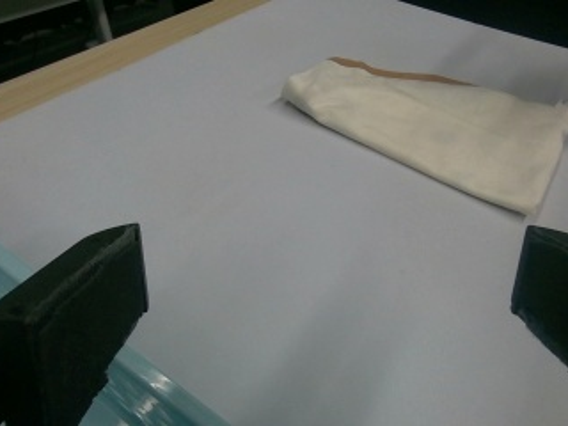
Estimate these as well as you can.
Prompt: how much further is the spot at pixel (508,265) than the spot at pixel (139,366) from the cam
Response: About 13.5 centimetres.

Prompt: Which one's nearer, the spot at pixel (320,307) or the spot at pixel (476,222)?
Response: The spot at pixel (320,307) is closest.

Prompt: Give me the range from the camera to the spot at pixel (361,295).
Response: Around 23.1 centimetres.

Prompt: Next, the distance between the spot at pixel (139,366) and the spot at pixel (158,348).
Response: Roughly 9.5 centimetres.

